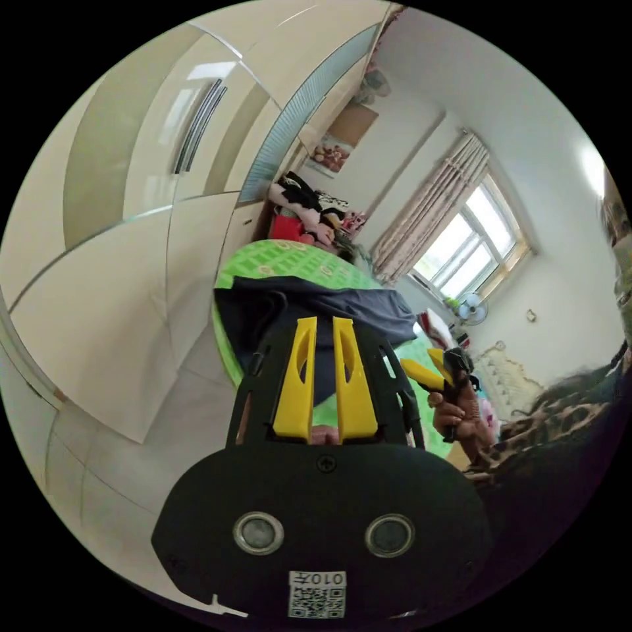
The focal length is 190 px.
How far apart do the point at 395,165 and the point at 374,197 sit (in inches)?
20.71

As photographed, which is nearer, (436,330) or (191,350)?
(191,350)

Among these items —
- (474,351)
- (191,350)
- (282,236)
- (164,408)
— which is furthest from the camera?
(474,351)

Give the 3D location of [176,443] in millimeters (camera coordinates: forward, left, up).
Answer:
(661, 726, -618)

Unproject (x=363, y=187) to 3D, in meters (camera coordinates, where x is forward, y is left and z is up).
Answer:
(1.882, -0.563, 1.669)

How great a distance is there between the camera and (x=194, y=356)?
103.8 cm

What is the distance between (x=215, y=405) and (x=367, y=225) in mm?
2436

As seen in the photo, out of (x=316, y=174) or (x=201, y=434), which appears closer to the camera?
(x=201, y=434)

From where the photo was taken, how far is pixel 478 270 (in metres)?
2.505

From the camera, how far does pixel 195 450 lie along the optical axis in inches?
27.67

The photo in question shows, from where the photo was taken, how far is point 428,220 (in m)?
1.864

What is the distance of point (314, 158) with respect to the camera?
5.493 ft

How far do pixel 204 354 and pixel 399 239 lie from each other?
241.2 cm

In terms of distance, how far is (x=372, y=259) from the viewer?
2.283m

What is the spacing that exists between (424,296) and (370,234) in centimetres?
134.2

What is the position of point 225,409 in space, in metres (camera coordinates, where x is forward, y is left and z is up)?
(0.961, 0.555, -0.519)

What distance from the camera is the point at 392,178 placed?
1.765 m

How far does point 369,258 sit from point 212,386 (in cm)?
219.5

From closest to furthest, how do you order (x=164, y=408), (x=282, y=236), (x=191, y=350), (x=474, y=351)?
(x=164, y=408) → (x=191, y=350) → (x=282, y=236) → (x=474, y=351)

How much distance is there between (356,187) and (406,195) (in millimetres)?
638

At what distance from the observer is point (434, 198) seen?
1.673 meters

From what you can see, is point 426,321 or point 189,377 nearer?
point 189,377

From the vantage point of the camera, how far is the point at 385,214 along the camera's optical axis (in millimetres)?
2013
